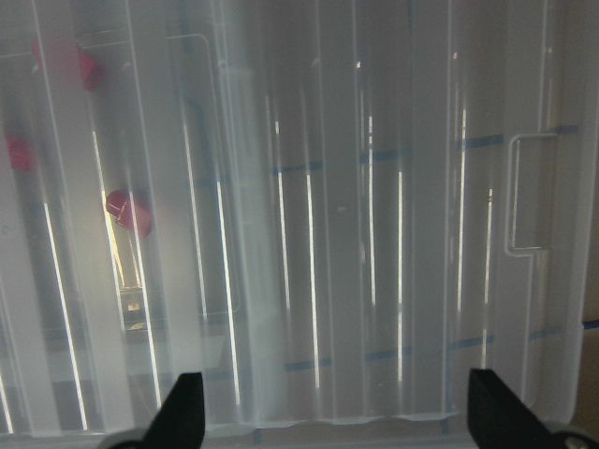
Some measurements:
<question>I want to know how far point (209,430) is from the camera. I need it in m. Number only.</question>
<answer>0.347</answer>
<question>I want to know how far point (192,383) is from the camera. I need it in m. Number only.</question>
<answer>0.136</answer>
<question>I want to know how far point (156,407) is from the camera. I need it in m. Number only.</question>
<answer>0.342</answer>
